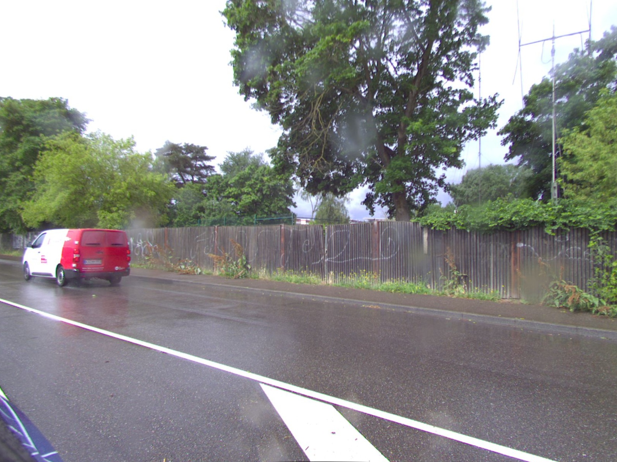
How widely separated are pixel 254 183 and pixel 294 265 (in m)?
58.3

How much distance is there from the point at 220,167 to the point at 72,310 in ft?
238

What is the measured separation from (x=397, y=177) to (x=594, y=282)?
10.2m

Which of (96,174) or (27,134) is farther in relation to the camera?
(27,134)

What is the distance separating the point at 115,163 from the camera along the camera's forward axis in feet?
82.8

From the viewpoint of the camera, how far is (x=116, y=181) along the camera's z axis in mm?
23621

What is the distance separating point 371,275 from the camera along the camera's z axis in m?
12.1

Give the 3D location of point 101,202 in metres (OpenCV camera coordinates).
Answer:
(-12.78, -1.72, 24.37)

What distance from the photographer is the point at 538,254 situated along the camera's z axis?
9.29m

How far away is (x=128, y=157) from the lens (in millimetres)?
25628

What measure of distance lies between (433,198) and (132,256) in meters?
17.8

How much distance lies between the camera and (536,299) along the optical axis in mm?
8859

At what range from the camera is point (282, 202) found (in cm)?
7224

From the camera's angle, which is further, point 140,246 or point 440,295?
point 140,246

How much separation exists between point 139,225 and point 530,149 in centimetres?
2738

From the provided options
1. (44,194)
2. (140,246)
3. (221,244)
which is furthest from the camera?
(44,194)

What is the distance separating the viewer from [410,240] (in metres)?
11.3

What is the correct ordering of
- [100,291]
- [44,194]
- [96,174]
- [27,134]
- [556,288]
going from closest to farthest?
[556,288], [100,291], [96,174], [44,194], [27,134]

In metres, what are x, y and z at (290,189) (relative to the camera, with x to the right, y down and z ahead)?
(-3.44, -7.82, 74.96)

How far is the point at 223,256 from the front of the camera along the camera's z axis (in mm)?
16421

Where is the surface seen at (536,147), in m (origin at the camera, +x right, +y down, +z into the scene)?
(15.82, -5.64, 26.03)

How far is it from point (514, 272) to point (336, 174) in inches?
513

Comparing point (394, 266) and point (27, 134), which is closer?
point (394, 266)
